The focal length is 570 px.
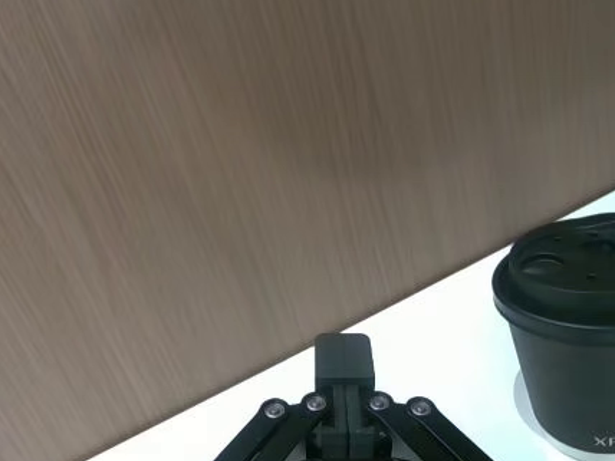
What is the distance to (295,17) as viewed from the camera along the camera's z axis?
1.169ft

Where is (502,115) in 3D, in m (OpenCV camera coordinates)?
(0.155, -0.092, 0.446)

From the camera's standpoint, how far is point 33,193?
0.326 metres

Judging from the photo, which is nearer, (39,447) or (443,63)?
(39,447)

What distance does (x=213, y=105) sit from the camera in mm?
352

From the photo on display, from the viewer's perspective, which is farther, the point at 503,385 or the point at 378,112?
the point at 378,112

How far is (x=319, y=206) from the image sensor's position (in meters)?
0.403

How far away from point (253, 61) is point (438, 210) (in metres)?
0.190

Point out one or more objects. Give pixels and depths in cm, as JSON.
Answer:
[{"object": "cup", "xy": [595, 333], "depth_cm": 22.8}]

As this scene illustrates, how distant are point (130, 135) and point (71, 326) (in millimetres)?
126

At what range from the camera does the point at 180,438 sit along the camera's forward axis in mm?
387

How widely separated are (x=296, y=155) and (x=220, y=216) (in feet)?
0.215

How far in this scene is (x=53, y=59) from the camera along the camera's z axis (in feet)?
1.017

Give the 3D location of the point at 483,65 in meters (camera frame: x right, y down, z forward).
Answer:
(0.134, -0.125, 0.425)

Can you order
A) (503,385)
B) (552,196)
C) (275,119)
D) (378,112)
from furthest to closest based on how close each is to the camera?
(552,196) → (378,112) → (275,119) → (503,385)

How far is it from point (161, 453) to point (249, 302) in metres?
0.115

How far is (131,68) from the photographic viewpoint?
32.7 centimetres

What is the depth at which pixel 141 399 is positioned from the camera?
0.392 metres
